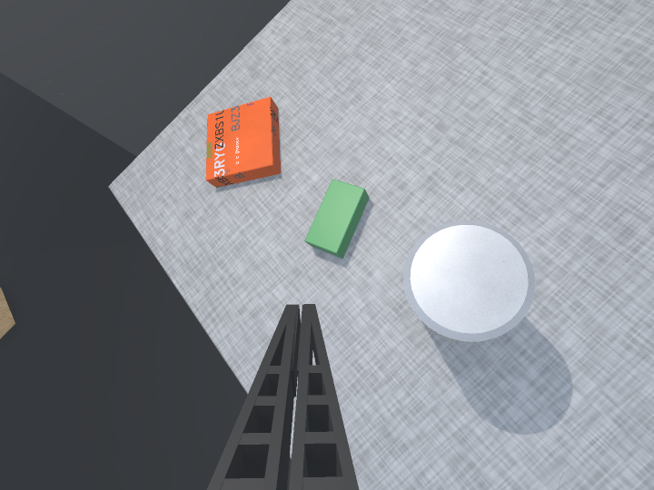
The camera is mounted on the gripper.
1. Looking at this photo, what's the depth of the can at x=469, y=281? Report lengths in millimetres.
That's 186mm.
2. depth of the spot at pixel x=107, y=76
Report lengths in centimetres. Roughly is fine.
Around 59cm.
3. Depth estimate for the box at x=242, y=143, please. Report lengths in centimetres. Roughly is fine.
Maybe 38cm.
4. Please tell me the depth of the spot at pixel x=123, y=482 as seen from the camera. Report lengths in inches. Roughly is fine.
46in or so.
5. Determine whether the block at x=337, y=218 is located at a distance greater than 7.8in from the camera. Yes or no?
yes
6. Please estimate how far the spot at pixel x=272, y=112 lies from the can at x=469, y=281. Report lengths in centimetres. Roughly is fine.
approx 29cm
